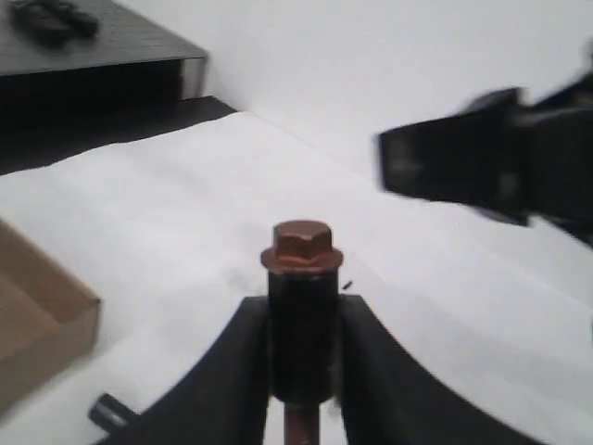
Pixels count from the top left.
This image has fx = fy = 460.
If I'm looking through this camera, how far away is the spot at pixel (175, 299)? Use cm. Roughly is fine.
That's 40 cm.
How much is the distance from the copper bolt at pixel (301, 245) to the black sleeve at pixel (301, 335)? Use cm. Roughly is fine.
Around 2 cm, point to point.
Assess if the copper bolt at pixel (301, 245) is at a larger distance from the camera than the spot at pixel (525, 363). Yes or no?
No.
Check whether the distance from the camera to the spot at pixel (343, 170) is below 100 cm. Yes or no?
Yes.
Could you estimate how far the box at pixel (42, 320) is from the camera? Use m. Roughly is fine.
Approximately 0.36 m.
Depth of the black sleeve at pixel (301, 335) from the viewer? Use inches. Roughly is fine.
4 in, roughly.
